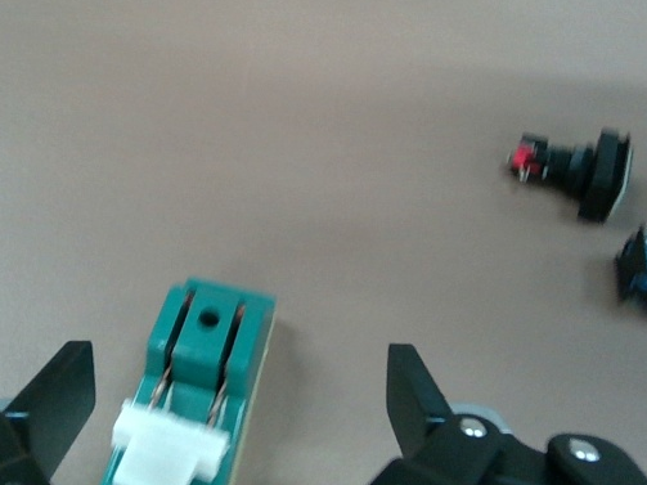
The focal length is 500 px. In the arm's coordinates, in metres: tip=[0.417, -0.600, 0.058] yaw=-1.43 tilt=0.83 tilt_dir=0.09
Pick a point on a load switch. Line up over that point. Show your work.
Load switch: pixel (198, 377)
Spot straight below the gripper: (241, 410)
Error right in the image ≈ -0.017 m
Error up in the image ≈ 0.010 m
Image right, in the arm's axes = (cos(yaw), sin(yaw)) = (cos(-1.43), sin(-1.43)) = (0.140, -0.990)
Image up, in the arm's axes = (-sin(yaw), cos(yaw)) = (0.990, 0.140)
Move = error right · image right + error up · image up = -0.017 · (0.140, -0.990) + 0.010 · (0.990, 0.140) = (0.008, 0.018) m
Goal = tip + move = (0.417, -0.600) + (0.008, 0.018) = (0.425, -0.582) m
Length of the move = √(0.008² + 0.018²) = 0.01970 m
Lined up to begin with (within 0.02 m)? 0.01970 < 0.02, so yes
